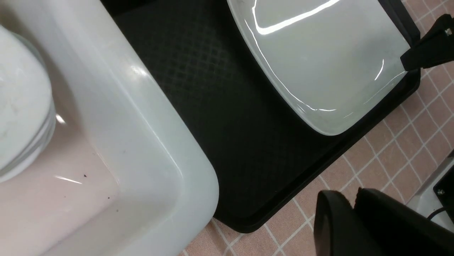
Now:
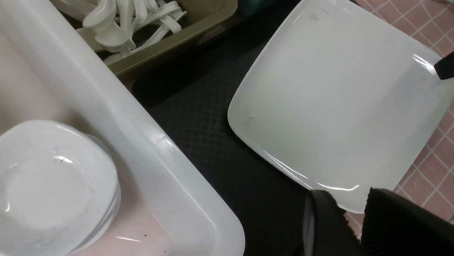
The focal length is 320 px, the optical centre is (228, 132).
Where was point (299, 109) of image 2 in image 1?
[285, 55]
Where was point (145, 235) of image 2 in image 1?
[85, 176]
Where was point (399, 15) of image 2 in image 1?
out of view
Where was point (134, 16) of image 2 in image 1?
out of view
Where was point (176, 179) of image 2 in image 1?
[134, 105]
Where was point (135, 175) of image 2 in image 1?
[78, 98]
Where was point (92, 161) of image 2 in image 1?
[18, 70]
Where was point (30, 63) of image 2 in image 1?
out of view
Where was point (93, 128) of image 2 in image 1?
[24, 27]
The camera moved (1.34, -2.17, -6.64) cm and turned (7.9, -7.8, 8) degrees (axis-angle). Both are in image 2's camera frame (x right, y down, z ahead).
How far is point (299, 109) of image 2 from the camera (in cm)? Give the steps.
Same point in image 1: (285, 55)
Lens distortion: small
With the camera's turn undone = (285, 55) rotated by (-7.9, 7.8, -8) degrees = (321, 88)
Parallax in x = 321 - 299 = 22 px
Pixels from centre = 321 - 228 = 93 px
Depth = (focal length * move right - pixels from centre * move ahead) / parallax = (320 * 1.34 - 93 * (-6.64)) / 22 = (428.8 - (-617.52)) / 22 = 1046.32 / 22 = 47.6 cm
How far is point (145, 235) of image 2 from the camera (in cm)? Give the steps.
Same point in image 1: (85, 176)
Lens distortion: small
With the camera's turn undone = (85, 176) rotated by (-7.9, 7.8, -8) degrees = (141, 235)
Parallax in x = 141 - 145 = -4 px, too small to triangulate
Depth: about 36.3 cm
